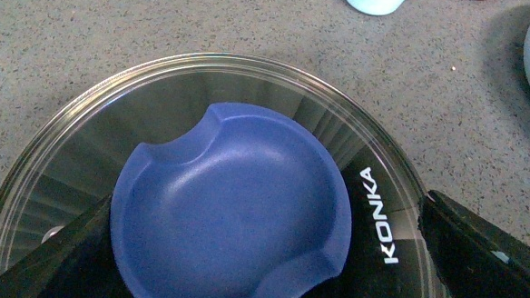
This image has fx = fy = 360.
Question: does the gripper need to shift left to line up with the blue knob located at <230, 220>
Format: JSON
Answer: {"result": true}

